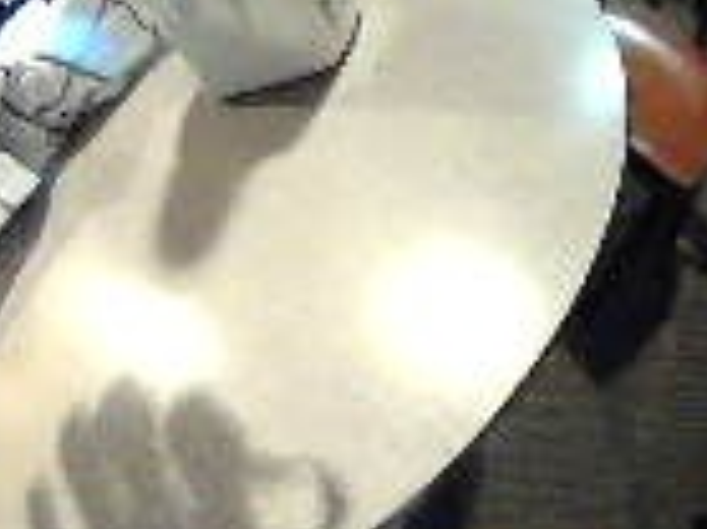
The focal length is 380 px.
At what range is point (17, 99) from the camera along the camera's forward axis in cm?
16.6

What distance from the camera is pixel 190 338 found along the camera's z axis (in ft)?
0.371

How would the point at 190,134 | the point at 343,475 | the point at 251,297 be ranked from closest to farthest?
1. the point at 343,475
2. the point at 251,297
3. the point at 190,134

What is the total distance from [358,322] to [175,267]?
72 mm

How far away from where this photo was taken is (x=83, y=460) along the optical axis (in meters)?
0.097

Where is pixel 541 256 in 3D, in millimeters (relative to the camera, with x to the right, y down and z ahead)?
(51, -3, 101)

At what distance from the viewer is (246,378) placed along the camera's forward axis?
0.335ft

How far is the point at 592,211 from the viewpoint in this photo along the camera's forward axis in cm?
10.4

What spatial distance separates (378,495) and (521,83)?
0.145 meters

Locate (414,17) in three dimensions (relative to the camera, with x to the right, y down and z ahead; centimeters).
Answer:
(3.3, -11.8, 17.1)

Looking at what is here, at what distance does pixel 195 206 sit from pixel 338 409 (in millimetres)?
97

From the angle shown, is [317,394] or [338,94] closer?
[317,394]

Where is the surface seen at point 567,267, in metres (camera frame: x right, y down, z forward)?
(0.057, -0.001, 0.098)

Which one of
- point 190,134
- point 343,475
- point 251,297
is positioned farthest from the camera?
point 190,134

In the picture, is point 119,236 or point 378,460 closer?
point 378,460

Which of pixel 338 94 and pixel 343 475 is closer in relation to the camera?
pixel 343 475

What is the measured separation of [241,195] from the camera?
0.139m

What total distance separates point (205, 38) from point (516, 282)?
0.477 ft

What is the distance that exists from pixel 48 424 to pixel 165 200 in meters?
0.103

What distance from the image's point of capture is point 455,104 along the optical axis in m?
0.137

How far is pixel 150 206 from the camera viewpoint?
150 millimetres

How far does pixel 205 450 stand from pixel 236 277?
0.182 feet

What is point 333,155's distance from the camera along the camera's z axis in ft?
0.452
